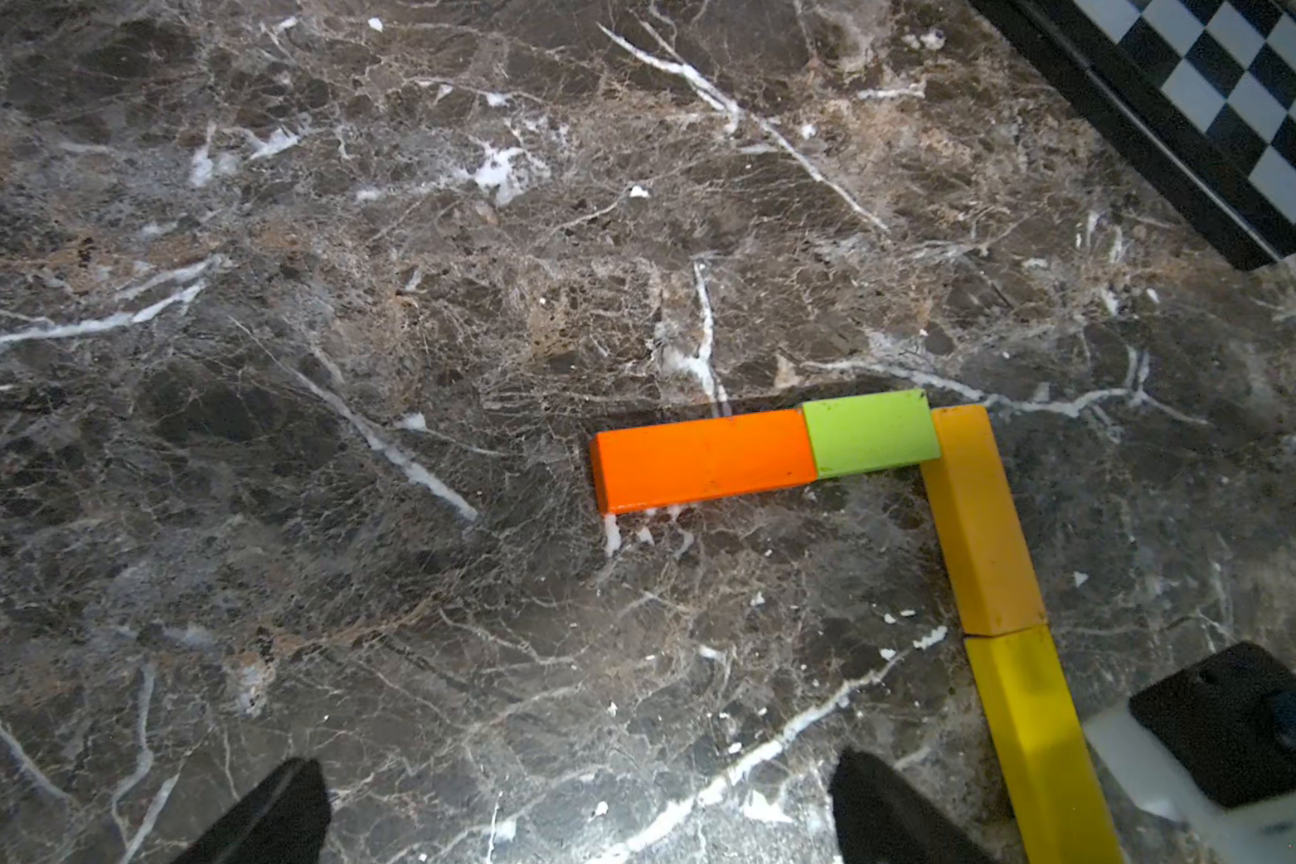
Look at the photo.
15 mm wide hole, the green bar @ [869, 430] pass or not
Yes or no? -> no
What's the minimum gripper opening that fits around the orange block @ [714, 458] in millimetres? -> 29
Any idea how far the yellow bar @ [1062, 814] is from the green bar @ [869, 430] in millimetres? -> 154
I want to know how far the yellow bar @ [1062, 814] is from the camera. (in millimetres) -> 214
Estimate the distance between the camera and the orange block @ [714, 458]. (in millimetres) -> 219
